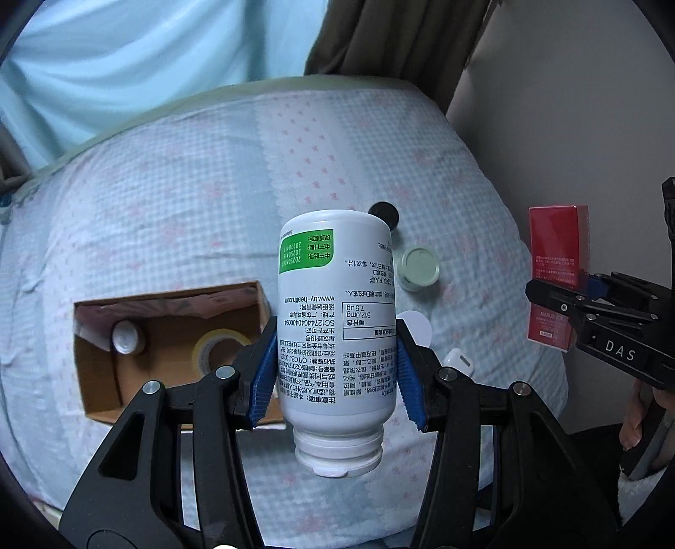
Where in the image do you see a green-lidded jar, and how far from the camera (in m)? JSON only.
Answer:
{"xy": [418, 269], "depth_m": 0.378}

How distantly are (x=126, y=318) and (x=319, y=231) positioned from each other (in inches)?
15.53

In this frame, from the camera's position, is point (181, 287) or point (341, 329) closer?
point (341, 329)

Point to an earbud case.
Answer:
(458,362)

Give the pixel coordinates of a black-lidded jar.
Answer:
(385, 214)

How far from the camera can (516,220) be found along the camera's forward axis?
24.78 inches

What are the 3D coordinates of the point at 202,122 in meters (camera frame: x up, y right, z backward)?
(0.304, -0.300, -0.459)

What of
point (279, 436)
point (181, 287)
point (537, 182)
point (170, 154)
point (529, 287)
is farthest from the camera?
point (537, 182)

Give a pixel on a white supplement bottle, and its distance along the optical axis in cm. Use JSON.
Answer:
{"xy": [336, 317], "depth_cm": 7.7}

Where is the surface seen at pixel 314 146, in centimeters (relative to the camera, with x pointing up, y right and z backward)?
(22.2, -4.5, -47.2)

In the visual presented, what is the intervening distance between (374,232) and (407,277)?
29.7 centimetres

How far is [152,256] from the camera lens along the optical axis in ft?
1.157

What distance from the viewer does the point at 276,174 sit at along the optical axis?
439mm

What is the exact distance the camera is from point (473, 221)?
467 mm

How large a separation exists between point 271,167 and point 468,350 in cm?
47.0

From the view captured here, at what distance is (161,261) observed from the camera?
1.160ft

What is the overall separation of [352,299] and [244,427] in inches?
2.09

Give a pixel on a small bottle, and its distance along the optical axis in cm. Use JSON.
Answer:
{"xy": [125, 336], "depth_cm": 26.8}

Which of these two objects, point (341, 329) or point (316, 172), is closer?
point (341, 329)

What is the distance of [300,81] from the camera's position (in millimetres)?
545

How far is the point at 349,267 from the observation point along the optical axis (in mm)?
81

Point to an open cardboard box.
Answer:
(101,380)

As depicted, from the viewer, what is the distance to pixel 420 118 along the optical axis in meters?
0.558
